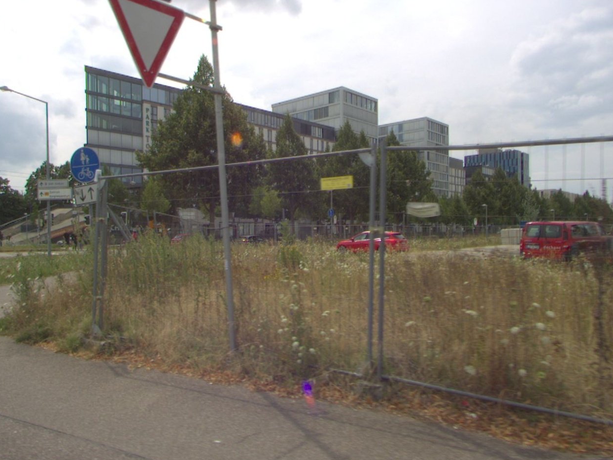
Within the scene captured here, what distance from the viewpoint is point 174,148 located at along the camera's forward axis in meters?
34.3

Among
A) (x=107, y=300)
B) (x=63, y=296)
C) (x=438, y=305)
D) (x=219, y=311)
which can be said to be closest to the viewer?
(x=438, y=305)

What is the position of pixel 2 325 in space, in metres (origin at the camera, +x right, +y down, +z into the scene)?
(-4.40, 1.32, 6.64)

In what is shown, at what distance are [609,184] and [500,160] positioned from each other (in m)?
0.67

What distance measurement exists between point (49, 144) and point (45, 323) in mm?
27745

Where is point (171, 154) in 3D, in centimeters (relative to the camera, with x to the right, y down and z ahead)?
(-977, -519, 3404)

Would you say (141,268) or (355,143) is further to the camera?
(355,143)

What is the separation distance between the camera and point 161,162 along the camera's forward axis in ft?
111

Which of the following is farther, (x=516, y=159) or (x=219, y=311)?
(x=219, y=311)

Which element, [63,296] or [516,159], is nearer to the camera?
[516,159]

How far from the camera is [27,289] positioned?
6.15 meters

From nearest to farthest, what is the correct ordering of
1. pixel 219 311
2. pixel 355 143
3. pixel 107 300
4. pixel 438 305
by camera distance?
pixel 438 305
pixel 219 311
pixel 107 300
pixel 355 143

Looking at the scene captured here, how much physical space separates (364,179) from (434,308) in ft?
157

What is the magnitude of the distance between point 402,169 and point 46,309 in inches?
2153

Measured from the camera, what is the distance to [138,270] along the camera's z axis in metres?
6.65

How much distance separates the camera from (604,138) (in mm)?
3291

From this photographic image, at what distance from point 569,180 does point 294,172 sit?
41621 mm

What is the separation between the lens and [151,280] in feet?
22.3

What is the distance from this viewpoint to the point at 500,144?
3586 millimetres

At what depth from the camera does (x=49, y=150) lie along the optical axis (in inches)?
1170

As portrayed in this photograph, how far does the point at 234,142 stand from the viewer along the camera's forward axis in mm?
34381

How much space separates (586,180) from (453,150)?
85 cm

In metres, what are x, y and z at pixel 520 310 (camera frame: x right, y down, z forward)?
(1.50, 0.55, 3.56)
